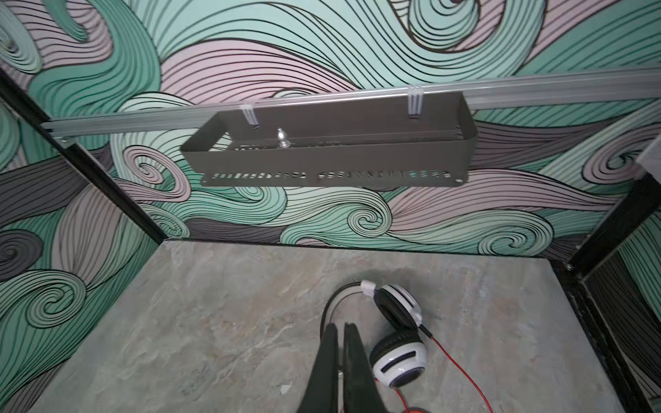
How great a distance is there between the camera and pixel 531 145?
15.56 inches

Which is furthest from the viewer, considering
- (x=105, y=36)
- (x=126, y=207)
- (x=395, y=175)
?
(x=126, y=207)

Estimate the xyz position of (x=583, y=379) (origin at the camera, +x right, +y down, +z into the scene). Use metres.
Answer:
(0.412, 0.280, 0.393)

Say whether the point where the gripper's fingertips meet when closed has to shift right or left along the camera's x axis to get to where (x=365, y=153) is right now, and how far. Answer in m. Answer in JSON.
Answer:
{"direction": "right", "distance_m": 0.032}

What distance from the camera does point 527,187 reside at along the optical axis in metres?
0.450

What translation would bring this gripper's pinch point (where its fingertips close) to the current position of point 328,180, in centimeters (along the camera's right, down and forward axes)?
(-1.4, -8.0, 23.0)

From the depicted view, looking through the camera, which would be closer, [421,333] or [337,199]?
[421,333]

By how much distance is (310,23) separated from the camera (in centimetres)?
33.8

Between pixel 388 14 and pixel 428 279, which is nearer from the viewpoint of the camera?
pixel 388 14

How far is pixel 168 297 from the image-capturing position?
634 mm

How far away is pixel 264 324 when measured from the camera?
0.543 metres

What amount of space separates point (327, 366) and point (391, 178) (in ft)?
0.865

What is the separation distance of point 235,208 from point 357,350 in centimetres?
66.4

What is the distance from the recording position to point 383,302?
1.461 ft

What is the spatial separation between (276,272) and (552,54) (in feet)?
2.182

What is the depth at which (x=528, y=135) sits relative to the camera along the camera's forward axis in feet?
1.263

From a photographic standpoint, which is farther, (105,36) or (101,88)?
(101,88)

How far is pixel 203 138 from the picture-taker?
380 millimetres

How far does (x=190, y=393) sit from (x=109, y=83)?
0.605 metres

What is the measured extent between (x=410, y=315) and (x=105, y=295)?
84.6 centimetres

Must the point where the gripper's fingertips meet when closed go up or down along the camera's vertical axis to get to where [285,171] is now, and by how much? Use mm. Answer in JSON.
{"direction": "up", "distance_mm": 91}

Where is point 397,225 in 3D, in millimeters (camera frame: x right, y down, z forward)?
(145, 52, 588)

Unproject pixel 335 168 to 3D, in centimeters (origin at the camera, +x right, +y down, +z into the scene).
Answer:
(-0.6, -4.2, 30.2)

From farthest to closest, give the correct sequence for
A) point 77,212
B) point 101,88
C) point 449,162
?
point 77,212, point 101,88, point 449,162

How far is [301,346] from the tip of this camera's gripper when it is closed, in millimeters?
474

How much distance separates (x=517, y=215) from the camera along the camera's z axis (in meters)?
0.498

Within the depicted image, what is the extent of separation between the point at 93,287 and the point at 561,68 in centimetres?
111.3
